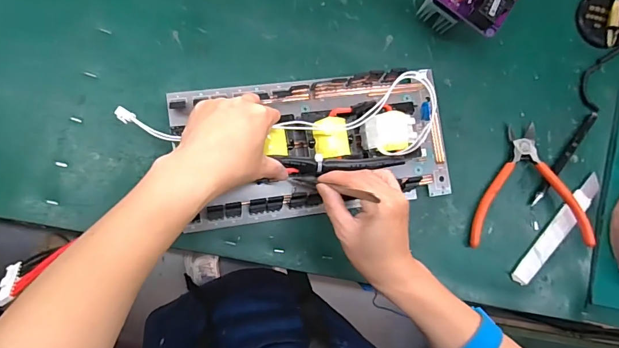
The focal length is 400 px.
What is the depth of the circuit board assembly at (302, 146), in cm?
39.7
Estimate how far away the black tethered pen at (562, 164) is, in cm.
46.4
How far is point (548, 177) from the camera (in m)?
0.429
